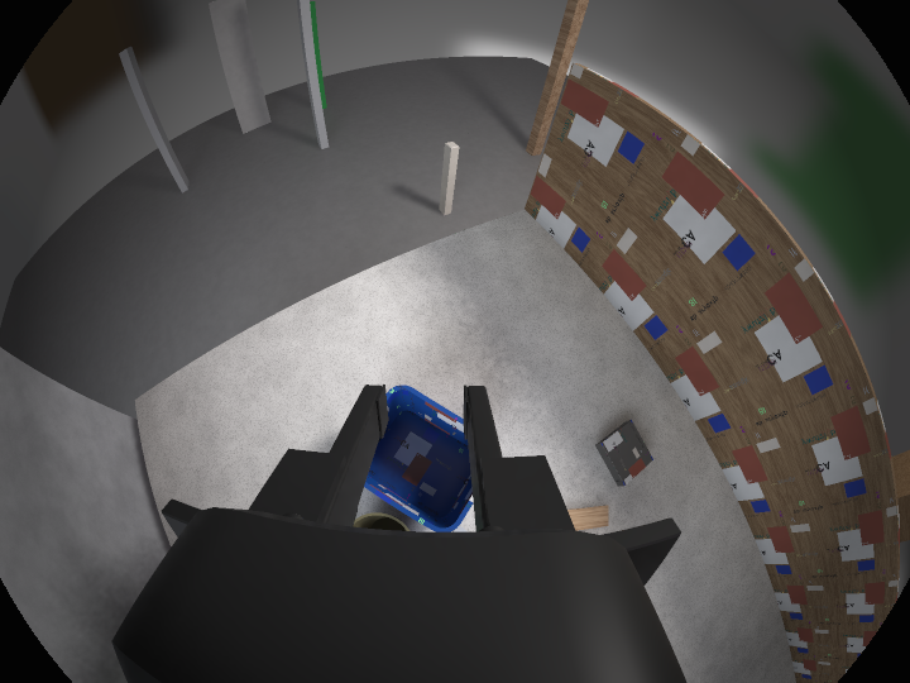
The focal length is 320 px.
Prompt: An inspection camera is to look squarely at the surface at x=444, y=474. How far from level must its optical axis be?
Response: 90 deg

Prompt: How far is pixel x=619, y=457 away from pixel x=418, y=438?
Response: 31.0 cm

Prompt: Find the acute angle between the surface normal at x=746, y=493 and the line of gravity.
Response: 90 deg

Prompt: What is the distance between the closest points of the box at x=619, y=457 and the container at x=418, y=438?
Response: 18.3 cm

